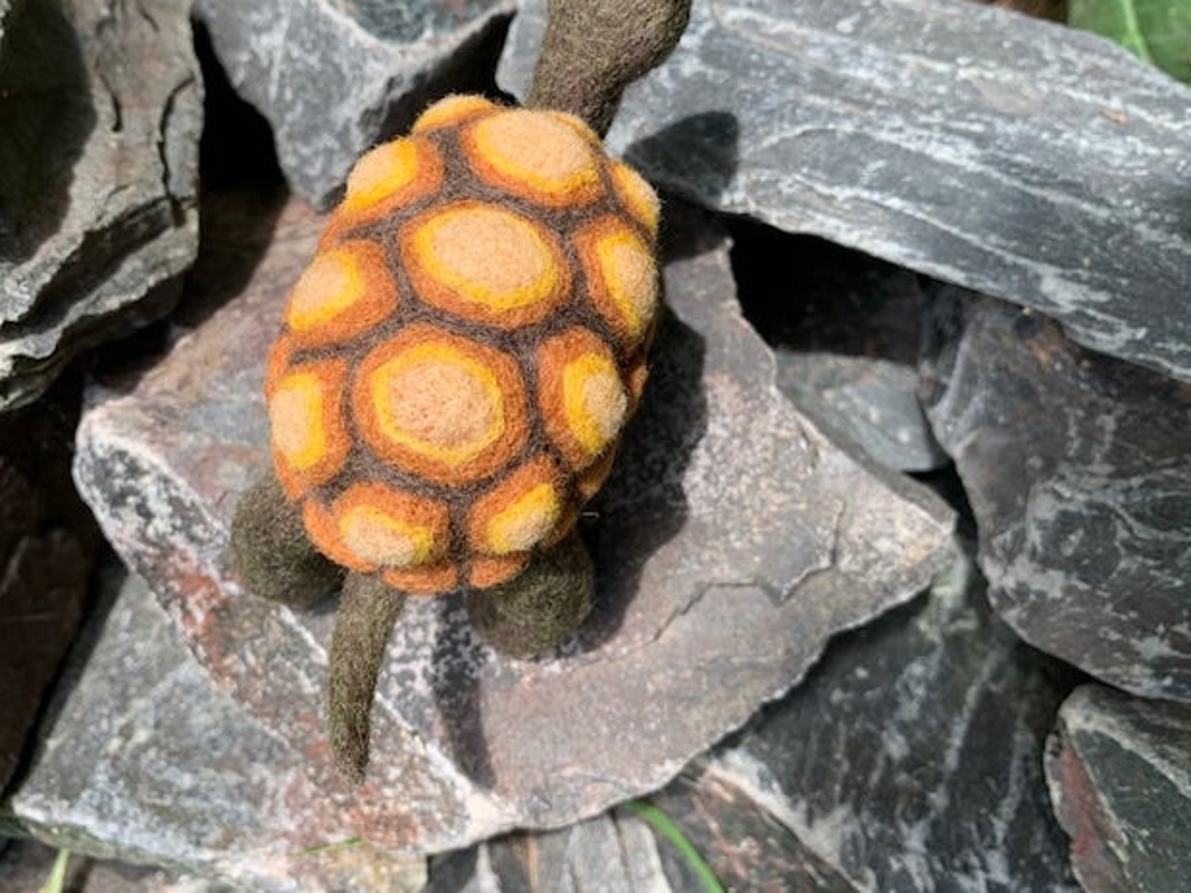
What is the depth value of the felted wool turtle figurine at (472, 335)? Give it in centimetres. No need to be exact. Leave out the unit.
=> 24
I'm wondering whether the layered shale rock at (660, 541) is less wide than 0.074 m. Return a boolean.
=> False
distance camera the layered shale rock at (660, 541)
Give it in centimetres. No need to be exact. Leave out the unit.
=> 32
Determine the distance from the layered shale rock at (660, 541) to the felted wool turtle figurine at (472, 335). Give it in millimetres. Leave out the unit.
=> 85
